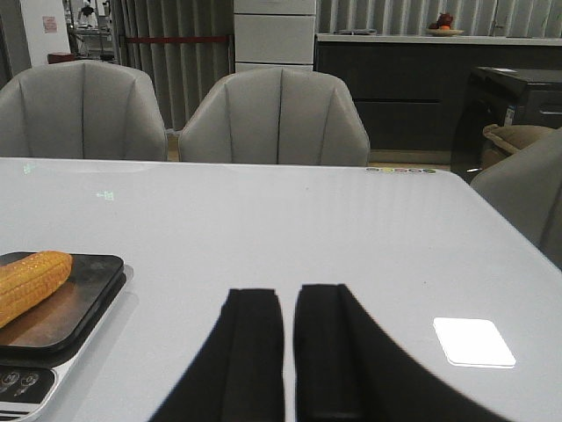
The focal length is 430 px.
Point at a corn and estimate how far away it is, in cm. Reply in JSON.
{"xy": [30, 279], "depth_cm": 36.2}
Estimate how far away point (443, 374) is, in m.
0.365
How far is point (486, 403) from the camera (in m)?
0.338
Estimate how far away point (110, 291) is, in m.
0.412
